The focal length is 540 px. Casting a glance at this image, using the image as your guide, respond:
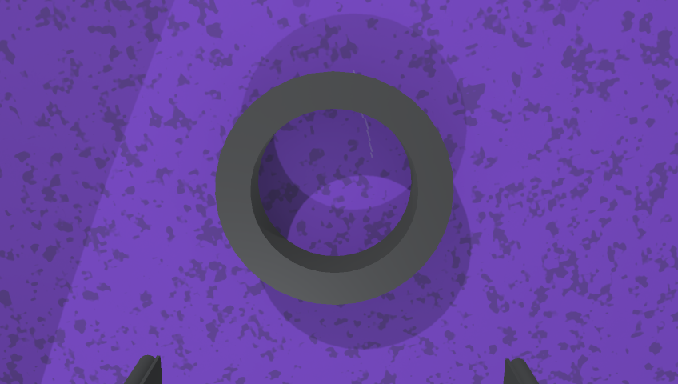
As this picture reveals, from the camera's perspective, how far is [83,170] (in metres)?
0.265

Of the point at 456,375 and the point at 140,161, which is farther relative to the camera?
the point at 456,375

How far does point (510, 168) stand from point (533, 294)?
6.9 cm

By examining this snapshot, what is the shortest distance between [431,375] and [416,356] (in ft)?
0.046

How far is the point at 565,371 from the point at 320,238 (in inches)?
5.94

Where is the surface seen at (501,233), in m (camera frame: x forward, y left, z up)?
(0.272, -0.082, -0.021)

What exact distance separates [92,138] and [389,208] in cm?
15.0

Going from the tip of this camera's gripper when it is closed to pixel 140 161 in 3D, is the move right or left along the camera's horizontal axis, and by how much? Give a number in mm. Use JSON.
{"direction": "left", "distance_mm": 96}

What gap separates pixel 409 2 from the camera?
249 millimetres

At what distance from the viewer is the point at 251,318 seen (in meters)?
0.282

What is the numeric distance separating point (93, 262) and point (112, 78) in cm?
9.4

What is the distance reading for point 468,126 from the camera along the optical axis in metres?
0.261

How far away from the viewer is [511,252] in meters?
0.274

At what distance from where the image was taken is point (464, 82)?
10.08 inches

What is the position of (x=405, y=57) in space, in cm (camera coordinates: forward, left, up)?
(25.4, -3.2, 6.4)

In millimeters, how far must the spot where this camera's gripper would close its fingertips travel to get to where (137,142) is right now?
159

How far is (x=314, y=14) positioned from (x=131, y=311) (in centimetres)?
17.8

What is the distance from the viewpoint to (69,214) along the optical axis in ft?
0.885

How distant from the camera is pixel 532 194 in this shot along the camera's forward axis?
0.268 metres

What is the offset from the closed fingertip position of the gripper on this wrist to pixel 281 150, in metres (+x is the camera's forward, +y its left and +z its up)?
(0.098, 0.026, 0.075)

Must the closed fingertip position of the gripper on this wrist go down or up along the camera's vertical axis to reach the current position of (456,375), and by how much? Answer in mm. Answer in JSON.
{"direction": "down", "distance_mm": 44}

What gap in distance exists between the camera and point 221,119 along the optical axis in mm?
260

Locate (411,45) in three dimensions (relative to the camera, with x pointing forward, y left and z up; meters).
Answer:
(0.253, -0.034, 0.069)
